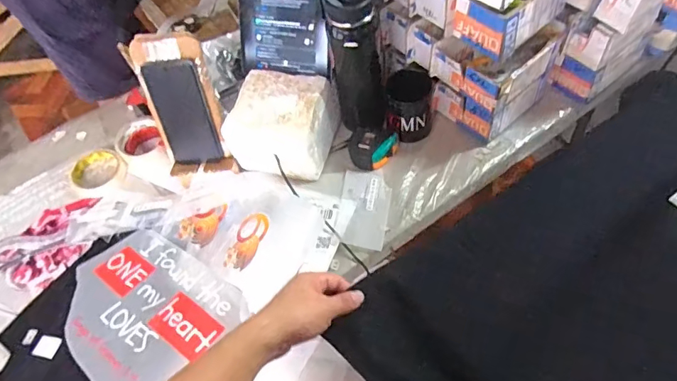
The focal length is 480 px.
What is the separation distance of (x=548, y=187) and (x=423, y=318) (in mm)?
232

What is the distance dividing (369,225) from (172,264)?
322 mm

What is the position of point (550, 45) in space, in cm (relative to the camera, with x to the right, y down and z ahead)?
(33.4, -22.8, 74.2)

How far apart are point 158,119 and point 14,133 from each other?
6.920ft

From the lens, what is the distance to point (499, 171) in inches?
32.26

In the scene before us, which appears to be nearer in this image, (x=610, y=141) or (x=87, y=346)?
(x=610, y=141)

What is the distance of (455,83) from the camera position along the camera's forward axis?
30.66 inches

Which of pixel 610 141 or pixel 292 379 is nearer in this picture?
pixel 610 141

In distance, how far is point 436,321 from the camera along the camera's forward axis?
1.749ft

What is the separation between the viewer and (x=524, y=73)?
0.745 meters

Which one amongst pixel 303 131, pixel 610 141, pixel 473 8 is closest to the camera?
pixel 610 141

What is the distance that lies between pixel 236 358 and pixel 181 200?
0.481 meters

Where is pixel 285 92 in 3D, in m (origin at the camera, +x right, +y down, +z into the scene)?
(-0.084, -0.159, 0.810)

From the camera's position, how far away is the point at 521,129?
0.850 meters

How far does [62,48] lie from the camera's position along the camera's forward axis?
136.8 centimetres

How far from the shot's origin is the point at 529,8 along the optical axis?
2.203ft

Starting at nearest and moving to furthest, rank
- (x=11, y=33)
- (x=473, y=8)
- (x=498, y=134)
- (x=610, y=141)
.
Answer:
1. (x=610, y=141)
2. (x=473, y=8)
3. (x=498, y=134)
4. (x=11, y=33)

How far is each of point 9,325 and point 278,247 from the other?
44.3 centimetres

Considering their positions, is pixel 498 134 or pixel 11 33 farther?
pixel 11 33

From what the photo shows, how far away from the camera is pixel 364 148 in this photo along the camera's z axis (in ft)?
2.734

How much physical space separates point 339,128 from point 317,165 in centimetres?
12.4

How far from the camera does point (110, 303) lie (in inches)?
29.67

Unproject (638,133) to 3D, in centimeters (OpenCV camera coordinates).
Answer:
(40.3, -7.6, 61.9)
